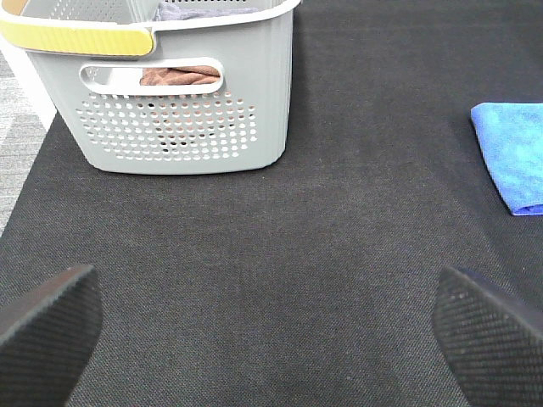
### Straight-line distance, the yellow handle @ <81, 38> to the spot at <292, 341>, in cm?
27.4

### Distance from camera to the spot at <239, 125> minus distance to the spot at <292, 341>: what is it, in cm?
5.2

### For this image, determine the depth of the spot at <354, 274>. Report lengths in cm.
36.3

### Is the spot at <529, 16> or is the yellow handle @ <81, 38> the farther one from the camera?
spot at <529, 16>

